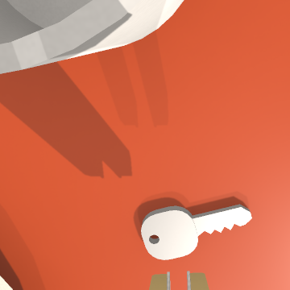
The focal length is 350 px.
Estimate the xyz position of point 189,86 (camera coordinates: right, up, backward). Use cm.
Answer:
(1.5, 2.0, -11.7)

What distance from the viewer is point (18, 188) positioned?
13.4 centimetres

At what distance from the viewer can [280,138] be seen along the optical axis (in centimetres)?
12.0

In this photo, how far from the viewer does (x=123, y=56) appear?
0.12 meters

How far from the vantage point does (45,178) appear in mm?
132

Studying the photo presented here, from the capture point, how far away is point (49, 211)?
0.446 feet

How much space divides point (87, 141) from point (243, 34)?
0.07m

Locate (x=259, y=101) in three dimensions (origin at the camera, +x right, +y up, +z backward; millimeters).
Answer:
(40, 15, -116)

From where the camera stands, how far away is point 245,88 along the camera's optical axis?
0.379 feet

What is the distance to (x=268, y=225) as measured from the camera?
0.13m

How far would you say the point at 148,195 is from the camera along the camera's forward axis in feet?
0.43

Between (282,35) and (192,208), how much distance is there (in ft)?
0.23

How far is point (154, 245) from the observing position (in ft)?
0.44

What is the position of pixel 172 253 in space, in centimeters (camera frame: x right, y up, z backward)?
(1.1, -4.2, -13.4)
